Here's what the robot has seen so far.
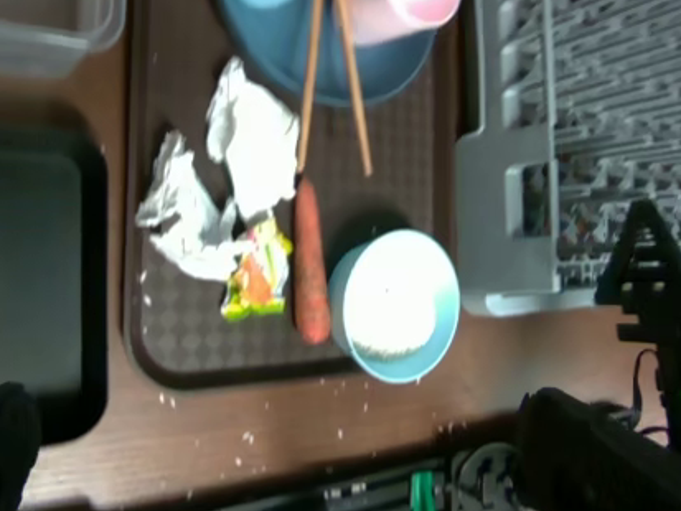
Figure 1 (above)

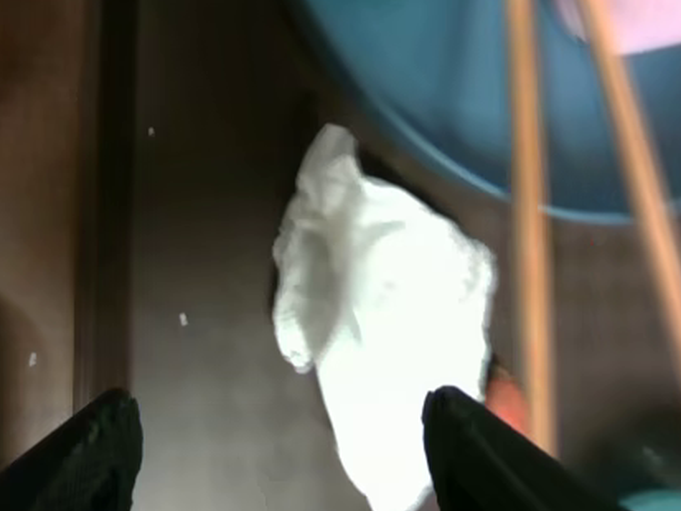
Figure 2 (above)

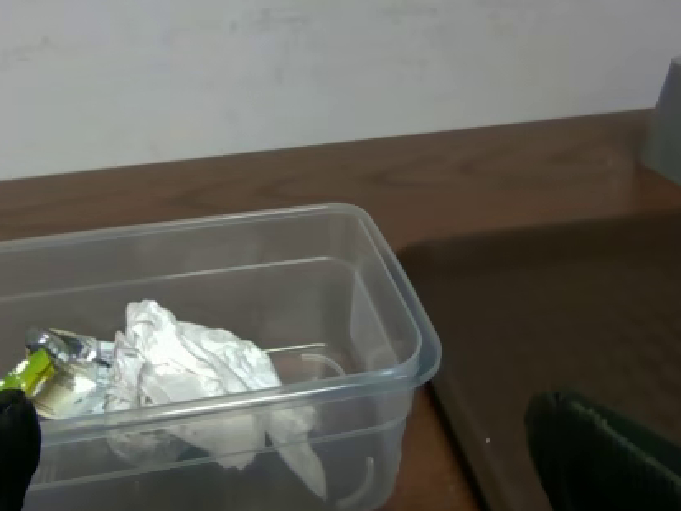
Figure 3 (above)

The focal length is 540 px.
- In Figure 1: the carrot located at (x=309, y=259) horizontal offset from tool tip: 24 millimeters right
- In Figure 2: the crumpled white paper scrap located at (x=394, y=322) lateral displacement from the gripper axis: 35 millimeters right
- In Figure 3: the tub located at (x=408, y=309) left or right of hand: right
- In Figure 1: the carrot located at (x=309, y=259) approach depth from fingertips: 290 millimeters
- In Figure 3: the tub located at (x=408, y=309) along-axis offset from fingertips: 110 millimeters
